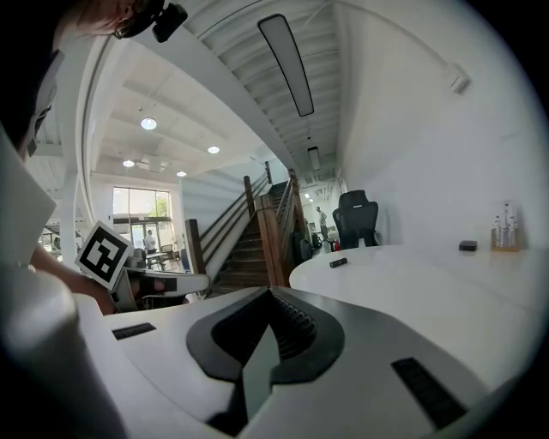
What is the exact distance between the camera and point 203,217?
2.181 m

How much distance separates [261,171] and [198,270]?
4227mm

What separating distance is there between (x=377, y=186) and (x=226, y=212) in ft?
8.707

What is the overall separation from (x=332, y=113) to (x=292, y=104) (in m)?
0.738

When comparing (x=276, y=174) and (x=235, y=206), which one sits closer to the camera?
(x=235, y=206)

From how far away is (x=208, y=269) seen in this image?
197.8 centimetres

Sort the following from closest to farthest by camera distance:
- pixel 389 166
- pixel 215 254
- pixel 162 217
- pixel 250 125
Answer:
pixel 389 166, pixel 250 125, pixel 215 254, pixel 162 217

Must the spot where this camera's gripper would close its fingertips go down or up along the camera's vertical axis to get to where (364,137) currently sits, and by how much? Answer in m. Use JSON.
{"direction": "up", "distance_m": 1.015}

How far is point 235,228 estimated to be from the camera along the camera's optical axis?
9.367 feet

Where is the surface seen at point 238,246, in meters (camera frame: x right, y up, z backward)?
(-0.716, -0.521, -2.670)

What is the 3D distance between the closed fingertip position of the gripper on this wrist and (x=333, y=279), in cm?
34.5

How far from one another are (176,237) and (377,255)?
26.465 ft

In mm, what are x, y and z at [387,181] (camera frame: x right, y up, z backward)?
(1087, 386, -962)

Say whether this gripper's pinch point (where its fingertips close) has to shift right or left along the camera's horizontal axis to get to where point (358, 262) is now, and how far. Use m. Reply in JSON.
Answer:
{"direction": "right", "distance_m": 0.338}

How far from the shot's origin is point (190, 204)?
1993mm

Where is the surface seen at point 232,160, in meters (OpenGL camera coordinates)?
(-2.032, 3.068, -5.968)

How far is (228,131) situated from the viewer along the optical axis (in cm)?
454.2

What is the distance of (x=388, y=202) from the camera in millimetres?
1041

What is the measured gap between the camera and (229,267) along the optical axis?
2263 mm

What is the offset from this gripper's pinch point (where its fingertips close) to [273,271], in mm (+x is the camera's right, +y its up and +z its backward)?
(13, -456, -1176)

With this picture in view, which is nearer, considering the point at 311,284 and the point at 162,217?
the point at 311,284

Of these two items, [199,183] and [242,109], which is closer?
[242,109]

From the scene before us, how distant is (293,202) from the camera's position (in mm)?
2783

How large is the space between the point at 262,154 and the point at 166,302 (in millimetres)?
6512

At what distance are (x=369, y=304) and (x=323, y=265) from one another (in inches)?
11.59

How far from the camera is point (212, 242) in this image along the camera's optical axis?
2203mm

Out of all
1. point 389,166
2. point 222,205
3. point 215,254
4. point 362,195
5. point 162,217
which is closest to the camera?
point 389,166
